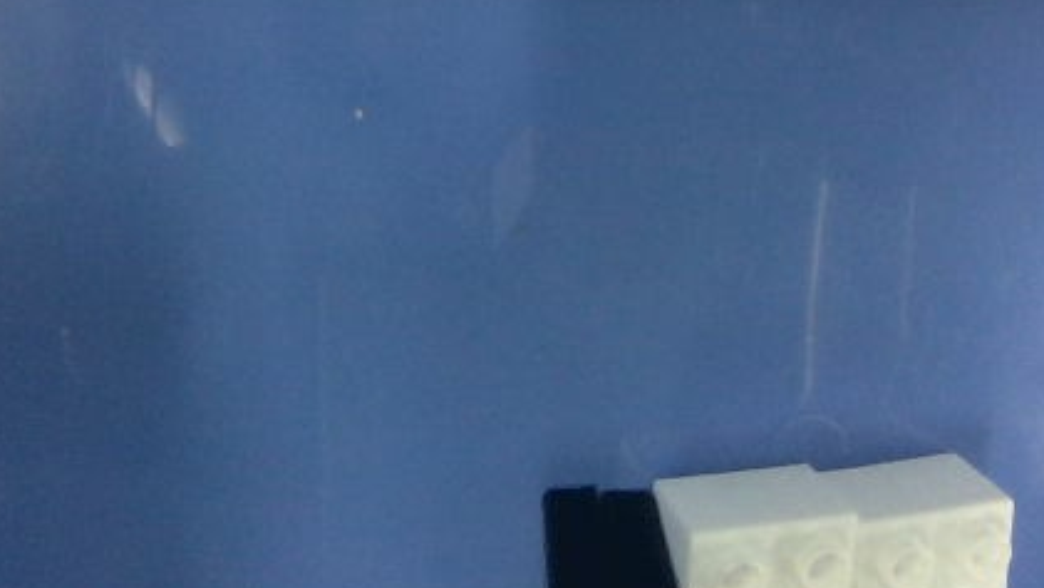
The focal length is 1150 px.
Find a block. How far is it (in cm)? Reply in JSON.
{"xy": [933, 549], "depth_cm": 24.4}
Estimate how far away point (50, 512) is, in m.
0.230
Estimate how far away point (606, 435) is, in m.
0.249
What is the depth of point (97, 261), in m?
0.221
